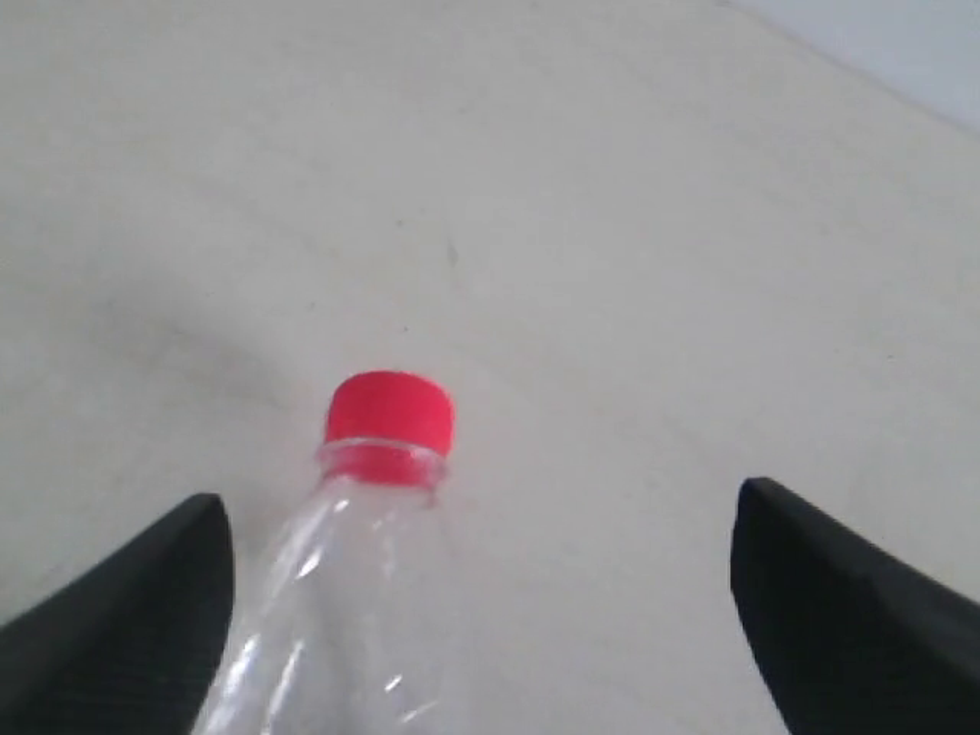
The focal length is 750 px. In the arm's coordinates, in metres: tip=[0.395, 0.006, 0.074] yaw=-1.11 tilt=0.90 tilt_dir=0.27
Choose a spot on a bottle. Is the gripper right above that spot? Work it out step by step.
Bottle: pixel (345, 614)
Spot straight below the gripper: (389, 628)
Offset right in the picture ≈ -0.012 m
Offset up in the picture ≈ 0.003 m
Picture right, in the arm's axes = (cos(yaw), sin(yaw)) = (cos(-1.11), sin(-1.11)) = (0.445, -0.896)
Picture up, in the arm's axes = (-sin(yaw), cos(yaw)) = (0.896, 0.445)
Move = offset right * picture right + offset up * picture up = -0.012 * (0.445, -0.896) + 0.003 * (0.896, 0.445) = (-0.003, 0.012) m
Target = tip + move = (0.395, 0.006) + (-0.003, 0.012) = (0.392, 0.018) m
Length of the move = sqrt((-0.003)^2 + 0.012^2) = 0.012 m
Lined up (within 0.02 m)? 0.012 < 0.02, so yes
